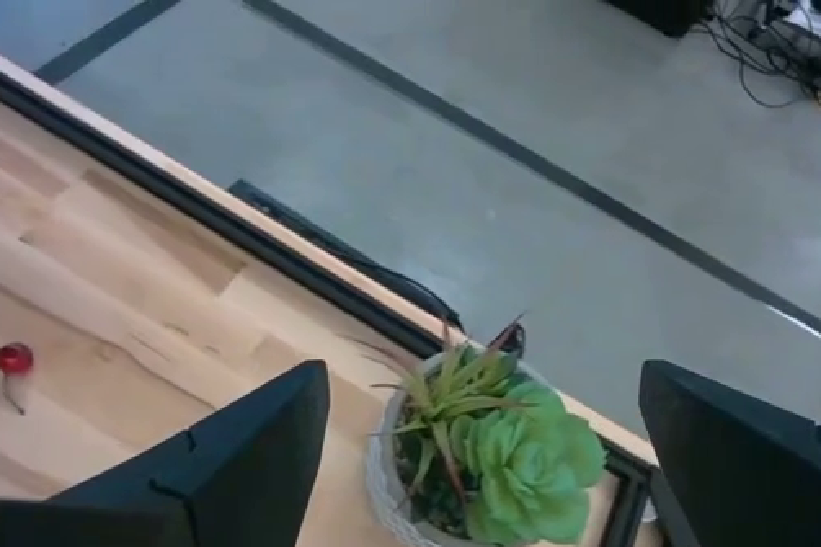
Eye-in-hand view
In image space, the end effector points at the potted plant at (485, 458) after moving down.
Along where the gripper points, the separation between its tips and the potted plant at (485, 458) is 15 cm.
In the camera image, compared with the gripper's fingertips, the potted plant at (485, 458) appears lower.
